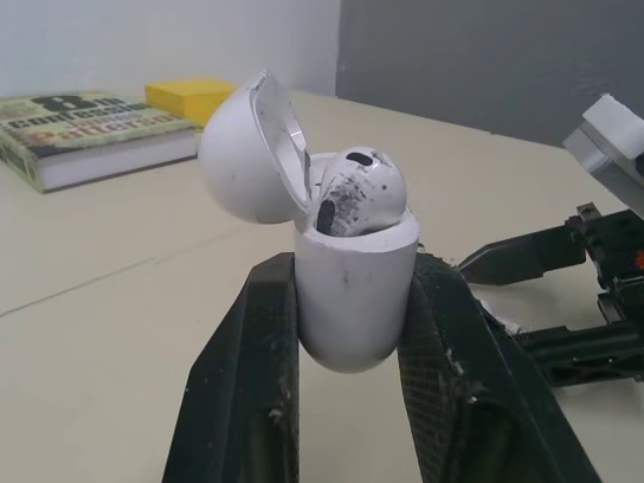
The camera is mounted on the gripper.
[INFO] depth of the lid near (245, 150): 66 millimetres
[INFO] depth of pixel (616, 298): 198 millimetres
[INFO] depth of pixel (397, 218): 74 millimetres
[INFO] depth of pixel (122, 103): 540 millimetres
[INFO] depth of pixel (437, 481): 68 millimetres
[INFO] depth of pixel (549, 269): 270 millimetres
